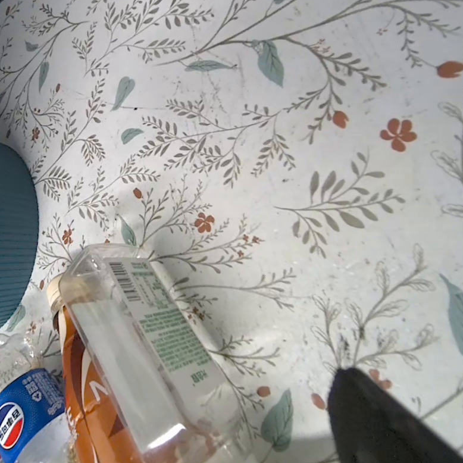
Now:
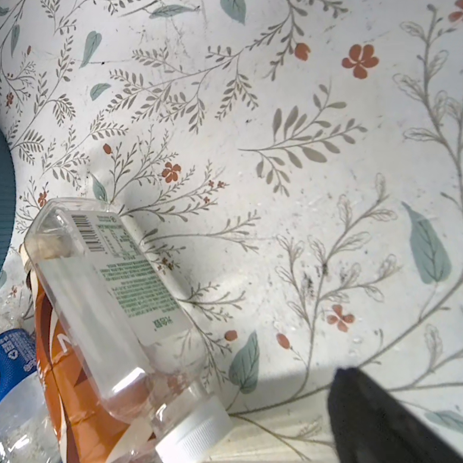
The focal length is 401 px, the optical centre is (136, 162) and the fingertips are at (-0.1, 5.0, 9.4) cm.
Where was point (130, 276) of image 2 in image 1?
[166, 327]
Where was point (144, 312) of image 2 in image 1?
[182, 365]
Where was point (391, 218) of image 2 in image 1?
[429, 288]
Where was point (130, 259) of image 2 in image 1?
[163, 308]
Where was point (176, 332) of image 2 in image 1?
[213, 388]
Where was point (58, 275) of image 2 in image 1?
[91, 321]
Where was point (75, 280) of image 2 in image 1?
[109, 326]
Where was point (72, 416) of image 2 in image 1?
out of view
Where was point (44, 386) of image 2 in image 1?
[74, 434]
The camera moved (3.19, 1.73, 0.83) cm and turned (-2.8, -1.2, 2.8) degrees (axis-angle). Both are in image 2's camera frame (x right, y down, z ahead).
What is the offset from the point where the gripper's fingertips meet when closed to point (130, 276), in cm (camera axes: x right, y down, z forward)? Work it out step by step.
Same point in image 1: (166, 327)
Lens distortion: small
With the camera's turn undone = (166, 327) rotated by (2.8, 1.2, -2.8) degrees = (181, 303)
Shift in x = 181 − 130 = 51 px
Pixels from centre = 181 − 136 = 45 px
Depth = (focal length × move right − pixels from centre × move ahead) ÷ shift = (401 × 3.19 − 45 × 0.83) ÷ 51 = (1279.19 − 37.35) ÷ 51 = 1241.84 ÷ 51 = 24.3 cm
Right of the camera ≈ -0.4 cm
Down from the camera ≈ 6.5 cm
From the fingertips = (right, down, depth) − fingertips = (-0.4, 6.5, 24.3) − (-0.1, 5.0, 9.4) = (-0.3, 1.5, 14.9) cm
Between the fingers? no
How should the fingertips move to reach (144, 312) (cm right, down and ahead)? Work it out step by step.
Same point in image 1: (182, 365)
Lens distortion: small
With the camera's turn undone = (182, 365) rotated by (2.8, 1.2, -2.8) degrees = (199, 339)
Shift in x = 199 − 144 = 55 px
Pixels from centre = 199 − 136 = 63 px
Depth = (focal length × move right − pixels from centre × move ahead) ÷ shift = (401 × 3.19 − 63 × 0.83) ÷ 55 = (1279.19 − 52.29) ÷ 55 = 1226.9 ÷ 55 = 22.3 cm
Right of the camera ≈ 0.5 cm
Down from the camera ≈ 7.9 cm
From the fingertips = (right, down, depth) − fingertips = (0.5, 7.9, 22.3) − (-0.1, 5.0, 9.4) = (0.6, 2.9, 12.9) cm
Between the fingers? no
